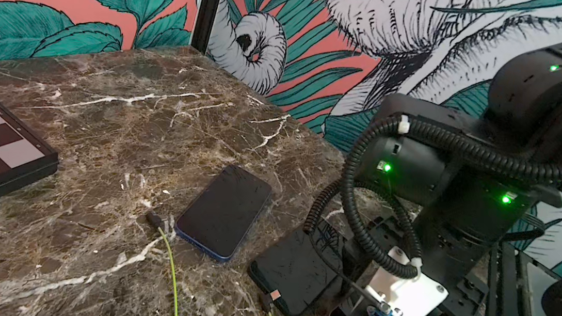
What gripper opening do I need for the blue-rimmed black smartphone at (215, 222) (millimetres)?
71 millimetres
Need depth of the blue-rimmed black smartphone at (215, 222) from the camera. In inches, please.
15.6 inches
